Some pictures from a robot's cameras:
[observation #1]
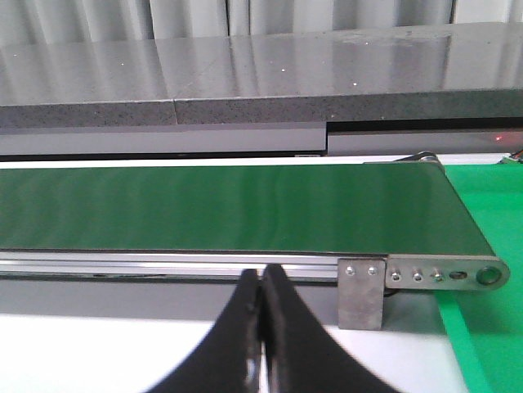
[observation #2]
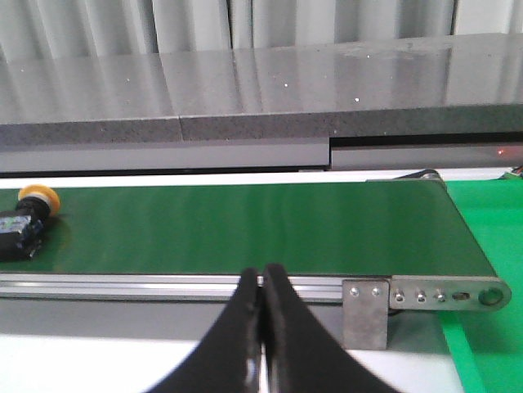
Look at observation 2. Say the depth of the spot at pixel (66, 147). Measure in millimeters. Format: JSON {"answer_mm": 643}
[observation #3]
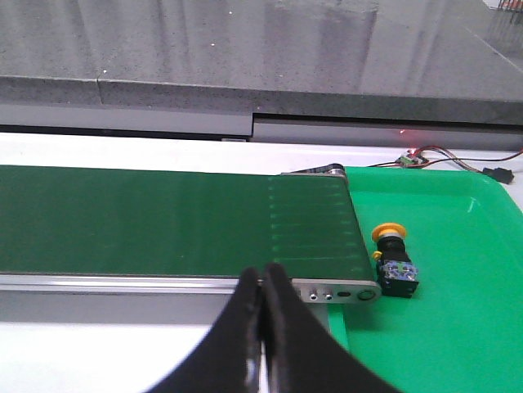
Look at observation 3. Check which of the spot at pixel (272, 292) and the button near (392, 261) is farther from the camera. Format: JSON {"answer": "button near (392, 261)"}
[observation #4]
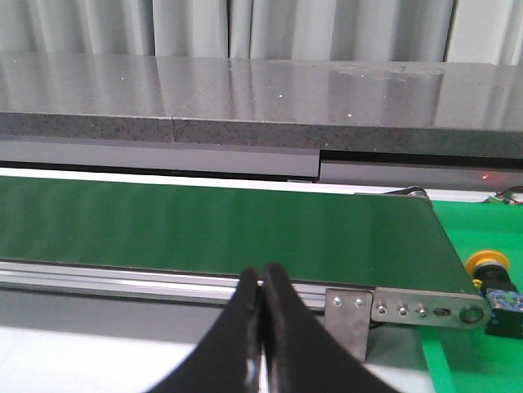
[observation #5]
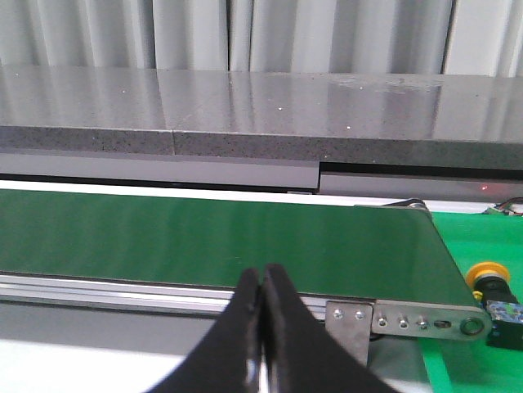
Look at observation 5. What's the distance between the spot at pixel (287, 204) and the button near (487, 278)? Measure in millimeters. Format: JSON {"answer_mm": 201}
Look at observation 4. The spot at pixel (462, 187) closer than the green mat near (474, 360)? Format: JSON {"answer": false}
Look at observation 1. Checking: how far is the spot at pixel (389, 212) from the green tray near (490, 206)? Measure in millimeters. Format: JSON {"answer_mm": 198}
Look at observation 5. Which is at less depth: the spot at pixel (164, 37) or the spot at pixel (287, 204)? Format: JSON {"answer": "spot at pixel (287, 204)"}
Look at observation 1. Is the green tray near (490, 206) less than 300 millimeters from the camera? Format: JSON {"answer": false}
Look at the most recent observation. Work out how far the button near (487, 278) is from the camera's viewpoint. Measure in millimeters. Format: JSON {"answer_mm": 379}
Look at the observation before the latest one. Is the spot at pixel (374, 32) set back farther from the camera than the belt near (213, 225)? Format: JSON {"answer": true}
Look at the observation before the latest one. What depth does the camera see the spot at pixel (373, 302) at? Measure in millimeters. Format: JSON {"answer_mm": 295}
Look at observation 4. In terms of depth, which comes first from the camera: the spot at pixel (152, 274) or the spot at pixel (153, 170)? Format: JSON {"answer": "spot at pixel (152, 274)"}
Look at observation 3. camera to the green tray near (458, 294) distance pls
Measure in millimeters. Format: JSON {"answer_mm": 429}
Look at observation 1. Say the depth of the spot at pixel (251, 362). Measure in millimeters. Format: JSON {"answer_mm": 69}
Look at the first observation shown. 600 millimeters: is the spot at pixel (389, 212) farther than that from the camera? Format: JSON {"answer": false}
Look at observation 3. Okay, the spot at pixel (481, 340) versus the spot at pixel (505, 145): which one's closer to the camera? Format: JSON {"answer": "spot at pixel (481, 340)"}
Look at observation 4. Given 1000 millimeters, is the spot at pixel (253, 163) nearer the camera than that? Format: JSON {"answer": true}
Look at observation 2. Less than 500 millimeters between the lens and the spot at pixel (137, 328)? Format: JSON {"answer": true}
